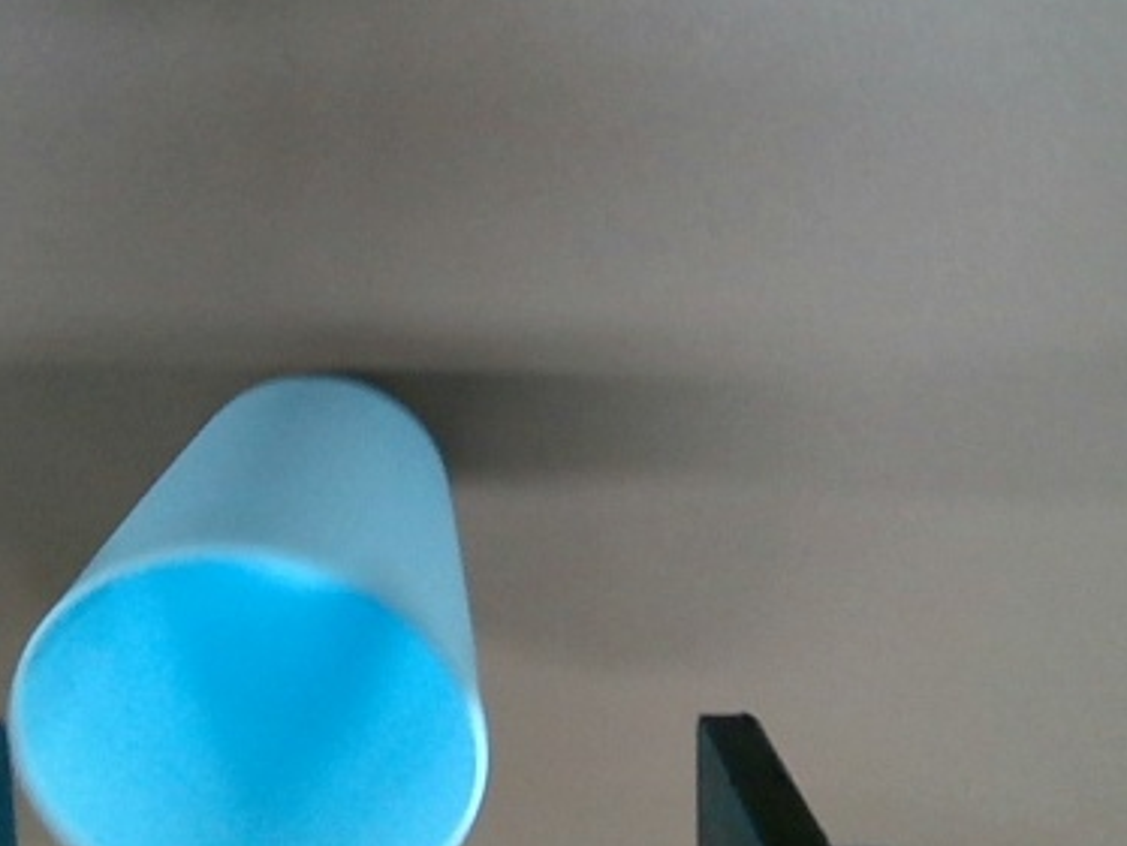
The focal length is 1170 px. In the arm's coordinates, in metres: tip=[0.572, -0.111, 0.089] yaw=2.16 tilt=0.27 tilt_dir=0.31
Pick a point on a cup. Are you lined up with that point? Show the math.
Cup: pixel (311, 519)
Spot straight below the gripper: (402, 485)
Offset right in the image ≈ -0.011 m
Offset up in the image ≈ 0.016 m (as if seen from straight overhead; perspective puts the point's pixel below the landing spot)
Image right, in the arm's axes = (cos(yaw), sin(yaw)) = (cos(2.16), sin(2.16)) = (-0.556, 0.831)
Image up, in the arm's axes = (-sin(yaw), cos(yaw)) = (-0.831, -0.556)
Move = offset right × image right + offset up × image up = -0.011 × (-0.556, 0.831) + 0.016 × (-0.831, -0.556) = (-0.007, -0.018) m
Target = tip + move = (0.572, -0.111) + (-0.007, -0.018) = (0.565, -0.129) m
Distance to move = √((-0.007)² + (-0.018)²) = 0.019 m
Lined up (within 0.02 m)? 0.019 < 0.02, so yes
